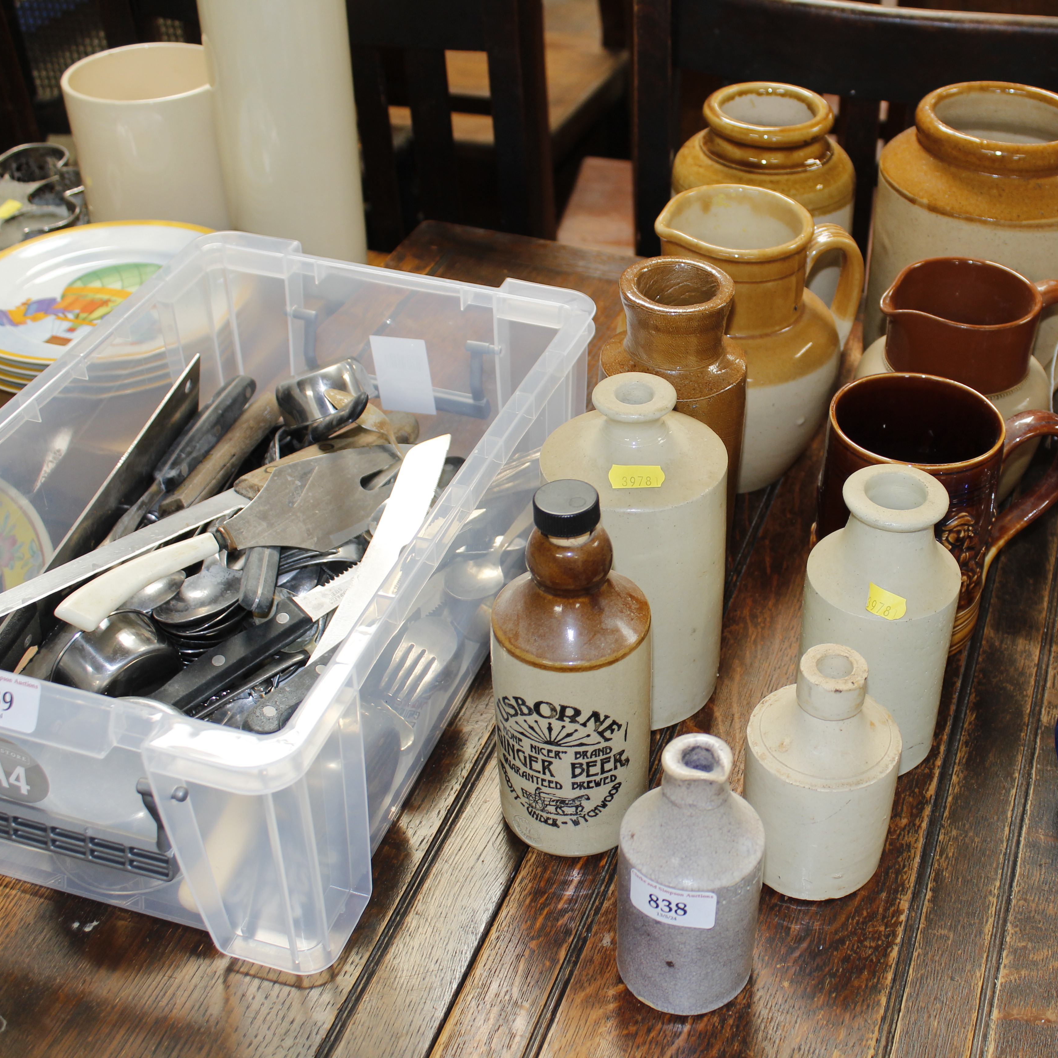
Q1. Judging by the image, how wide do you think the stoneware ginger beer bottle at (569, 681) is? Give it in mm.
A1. I'd estimate 77 mm.

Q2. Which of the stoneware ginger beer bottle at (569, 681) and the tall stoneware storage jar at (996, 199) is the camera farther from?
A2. The tall stoneware storage jar is deeper.

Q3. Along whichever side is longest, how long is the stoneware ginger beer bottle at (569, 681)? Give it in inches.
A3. I make the stoneware ginger beer bottle at (569, 681) about 7.3 in.

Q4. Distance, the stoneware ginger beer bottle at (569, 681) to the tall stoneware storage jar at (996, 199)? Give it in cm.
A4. It comes to 51.1 cm.

